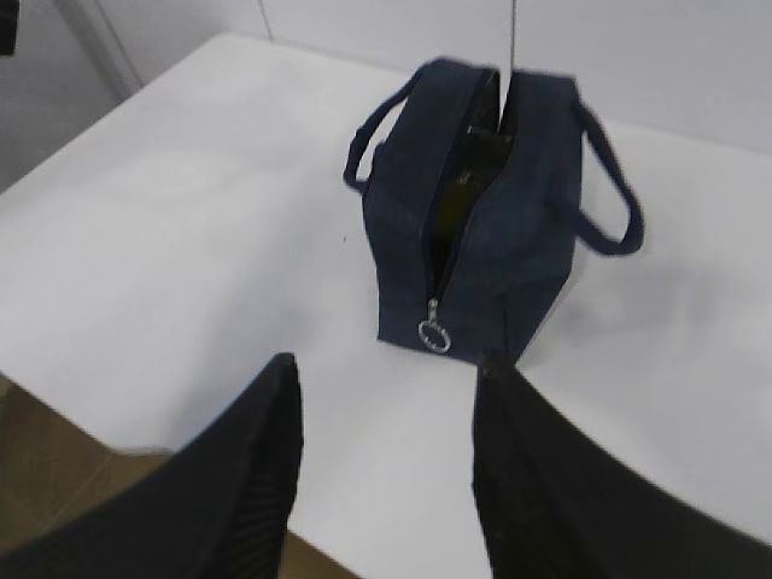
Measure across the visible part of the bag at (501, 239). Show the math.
Real size ≈ 23.9 cm
Opposite edges: (464, 63), (525, 347)
Apparent size = √((525 - 464)² + (347 - 63)²) = 290 px
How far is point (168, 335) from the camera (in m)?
0.596
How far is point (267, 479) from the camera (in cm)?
9.2
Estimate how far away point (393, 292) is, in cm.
47.5
